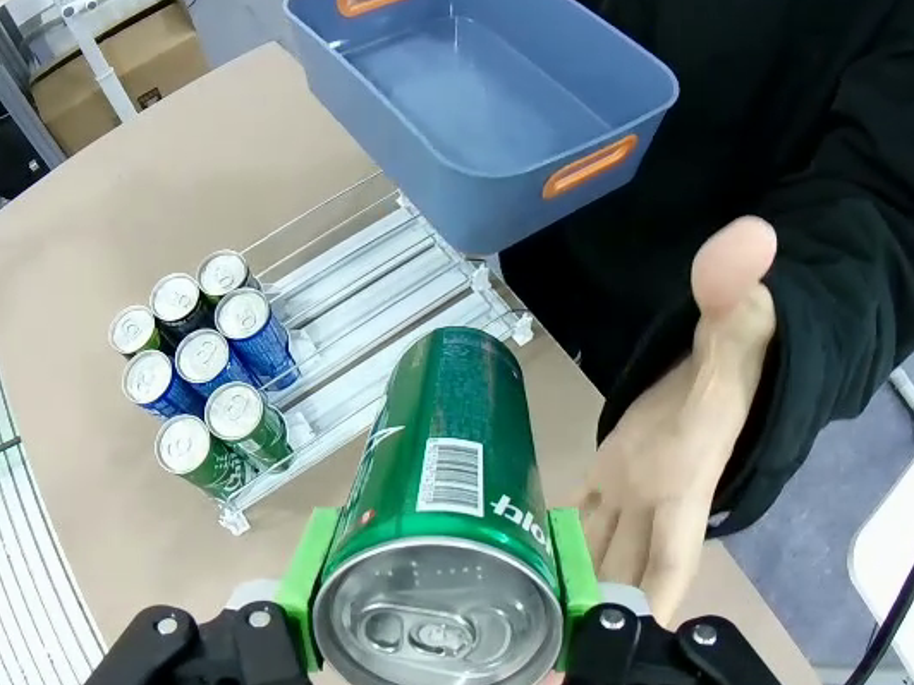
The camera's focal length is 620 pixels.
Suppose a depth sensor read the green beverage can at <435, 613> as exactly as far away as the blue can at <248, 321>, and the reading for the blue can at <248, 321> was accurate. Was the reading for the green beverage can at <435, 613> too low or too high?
Too high
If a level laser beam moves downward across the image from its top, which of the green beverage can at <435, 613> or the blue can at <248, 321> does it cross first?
The blue can
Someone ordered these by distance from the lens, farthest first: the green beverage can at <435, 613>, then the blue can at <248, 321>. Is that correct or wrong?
Wrong
